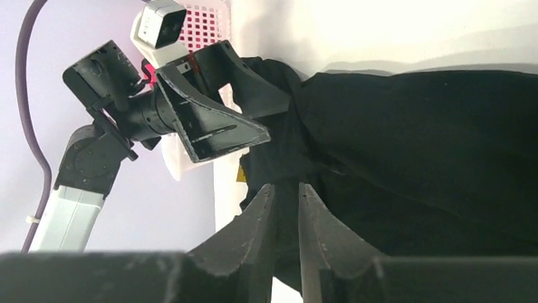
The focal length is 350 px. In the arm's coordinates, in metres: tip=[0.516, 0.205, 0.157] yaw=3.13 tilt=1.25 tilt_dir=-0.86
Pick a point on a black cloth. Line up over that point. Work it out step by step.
Black cloth: at (454, 162)
Spot straight below the gripper: (483, 169)
Error right in the image ≈ -0.020 m
Error up in the image ≈ 0.002 m
Image right, in the arm's axes = (cos(yaw), sin(yaw)) = (cos(3.13), sin(3.13)) = (-1.000, 0.012)
Image up, in the arm's axes = (-sin(yaw), cos(yaw)) = (-0.012, -1.000)
Move = error right * image right + error up * image up = -0.020 * (-1.000, 0.012) + 0.002 * (-0.012, -1.000) = (0.020, -0.002) m
New position = tip + move = (0.516, 0.205) + (0.020, -0.002) = (0.536, 0.203) m
Length of the move = sqrt(0.020^2 + (-0.002)^2) = 0.02010 m
Lined up before moving (within 0.02 m)? 0.02010 >= 0.02, so no
